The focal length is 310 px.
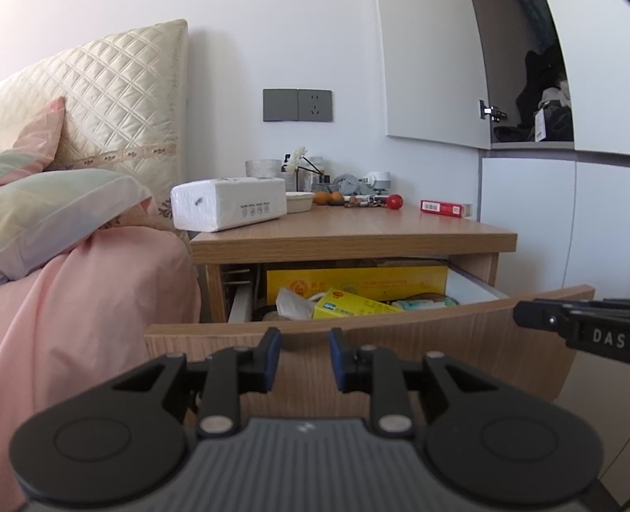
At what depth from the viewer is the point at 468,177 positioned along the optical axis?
805 millimetres

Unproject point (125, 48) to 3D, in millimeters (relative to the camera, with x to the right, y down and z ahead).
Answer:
(-415, -466, 456)

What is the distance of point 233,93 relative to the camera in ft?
2.113

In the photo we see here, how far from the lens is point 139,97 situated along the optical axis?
0.487 metres

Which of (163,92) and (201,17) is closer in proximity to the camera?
(163,92)

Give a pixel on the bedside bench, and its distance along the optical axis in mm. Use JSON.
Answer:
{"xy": [351, 233], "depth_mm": 312}

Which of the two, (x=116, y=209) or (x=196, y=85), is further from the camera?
(x=196, y=85)

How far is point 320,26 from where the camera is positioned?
629mm

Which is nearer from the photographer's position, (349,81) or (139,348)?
(139,348)

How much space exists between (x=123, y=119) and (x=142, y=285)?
0.401 m

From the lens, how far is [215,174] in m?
0.687

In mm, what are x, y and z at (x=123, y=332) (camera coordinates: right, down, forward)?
(-188, 74, 249)

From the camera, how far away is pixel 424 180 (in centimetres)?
78.6

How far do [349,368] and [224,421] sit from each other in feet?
0.171

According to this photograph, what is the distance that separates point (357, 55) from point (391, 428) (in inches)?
32.90

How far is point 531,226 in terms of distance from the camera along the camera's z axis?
620mm

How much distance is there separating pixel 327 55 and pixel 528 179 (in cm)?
59.8

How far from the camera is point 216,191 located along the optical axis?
0.312 m
